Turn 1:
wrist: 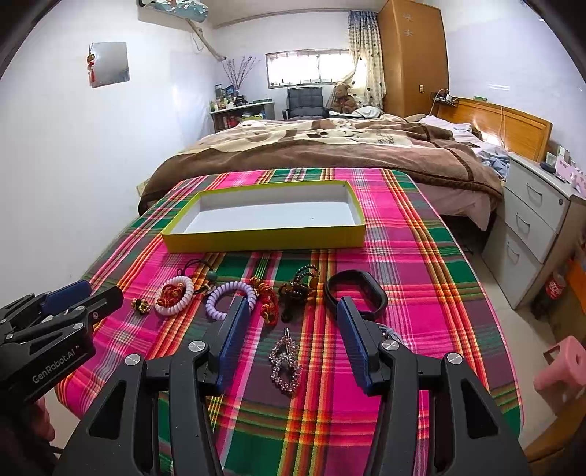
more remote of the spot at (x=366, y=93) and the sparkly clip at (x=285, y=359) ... the spot at (x=366, y=93)
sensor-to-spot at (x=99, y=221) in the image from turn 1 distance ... 111.1 cm
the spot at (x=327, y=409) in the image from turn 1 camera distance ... 13.2 cm
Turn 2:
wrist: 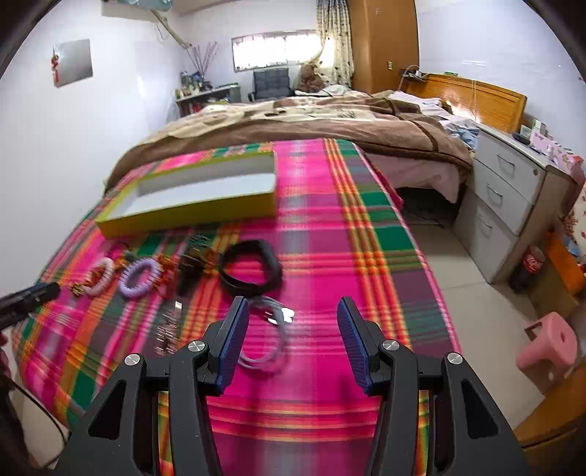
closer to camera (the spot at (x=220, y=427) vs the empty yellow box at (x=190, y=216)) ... the spot at (x=220, y=427)
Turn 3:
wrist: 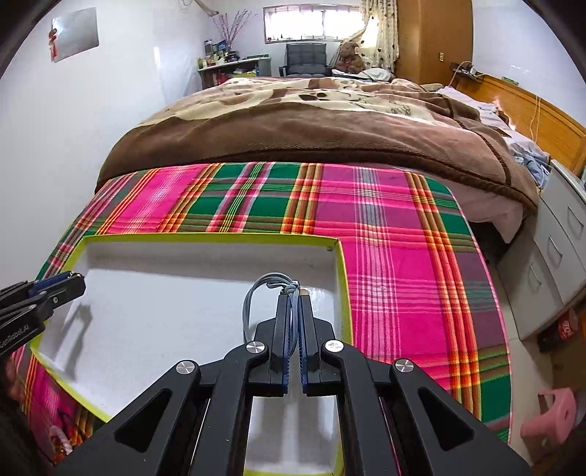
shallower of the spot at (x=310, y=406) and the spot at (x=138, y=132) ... the spot at (x=310, y=406)
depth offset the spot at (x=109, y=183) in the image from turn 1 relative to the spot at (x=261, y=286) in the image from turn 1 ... 93.6 cm
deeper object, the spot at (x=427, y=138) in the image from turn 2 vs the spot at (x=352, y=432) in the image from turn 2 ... the spot at (x=427, y=138) in the image from turn 2
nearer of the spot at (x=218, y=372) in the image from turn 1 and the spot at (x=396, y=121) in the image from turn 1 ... the spot at (x=218, y=372) in the image from turn 1
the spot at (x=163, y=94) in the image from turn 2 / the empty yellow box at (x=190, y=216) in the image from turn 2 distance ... 267.1 cm
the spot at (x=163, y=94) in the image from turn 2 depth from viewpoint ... 182.7 cm
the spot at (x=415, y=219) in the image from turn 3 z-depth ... 21.1 cm
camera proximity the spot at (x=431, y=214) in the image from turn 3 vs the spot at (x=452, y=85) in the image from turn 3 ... the spot at (x=431, y=214) in the image from turn 3
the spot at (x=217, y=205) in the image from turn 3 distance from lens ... 24.3 cm
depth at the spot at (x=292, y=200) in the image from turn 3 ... 23.9 cm
